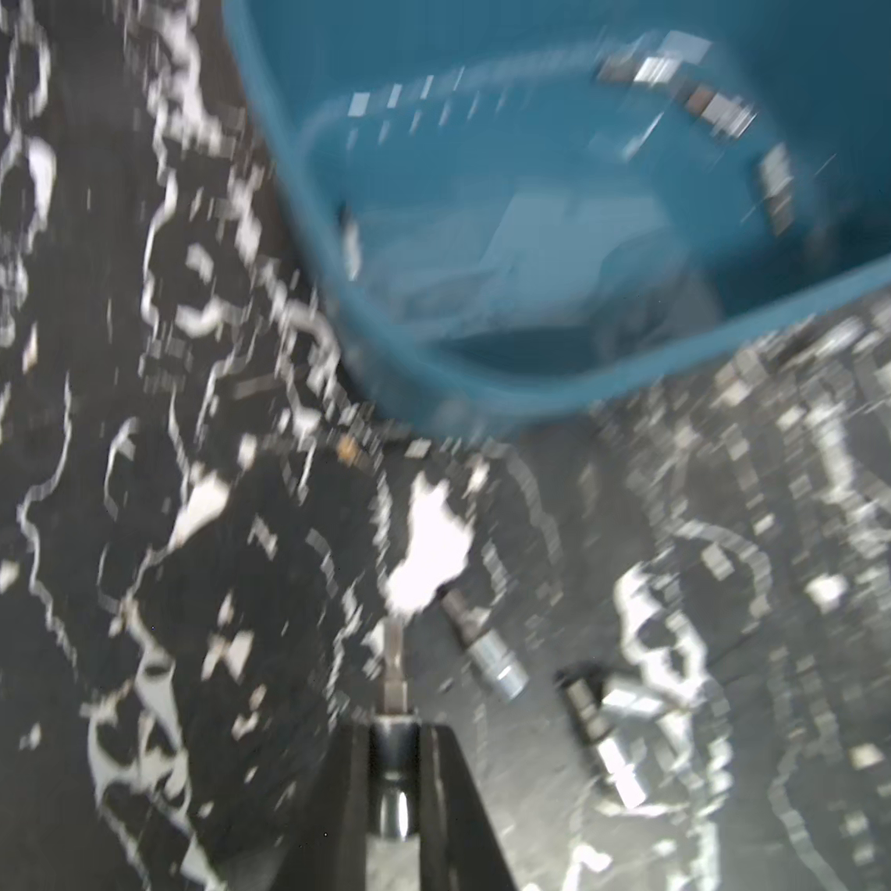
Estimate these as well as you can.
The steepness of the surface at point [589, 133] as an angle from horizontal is 3°.
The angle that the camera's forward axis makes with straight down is 23°.
